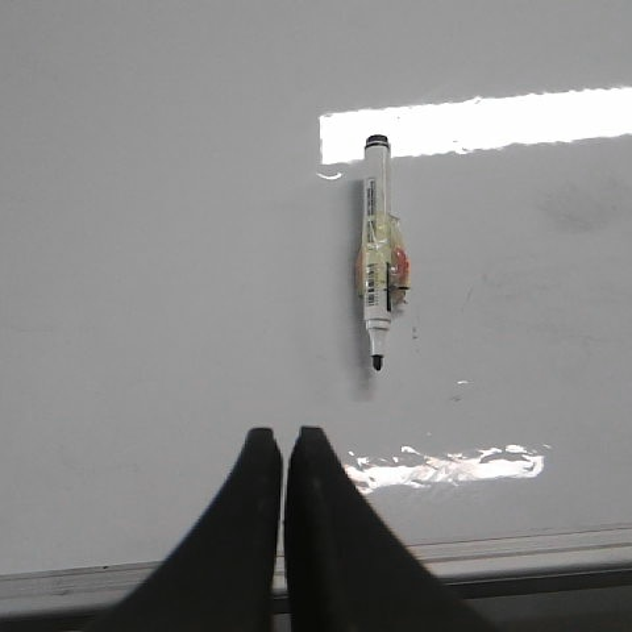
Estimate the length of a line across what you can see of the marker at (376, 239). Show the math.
Real span ~ 13.9 cm
Opposite edges: (376, 134), (376, 369)
Span in pixels = 369 - 134 = 235 px
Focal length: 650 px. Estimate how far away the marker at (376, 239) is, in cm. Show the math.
Depth = focal length * real span / span in pixels = 650 * 13.9 / 235 = 38.4 cm
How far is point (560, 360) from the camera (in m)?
0.358
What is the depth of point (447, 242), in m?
0.384
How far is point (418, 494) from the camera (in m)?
0.334
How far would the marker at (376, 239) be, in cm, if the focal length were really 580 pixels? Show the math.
Depth = focal length * real span / span in pixels = 580 * 13.9 / 235 = 34.3 cm
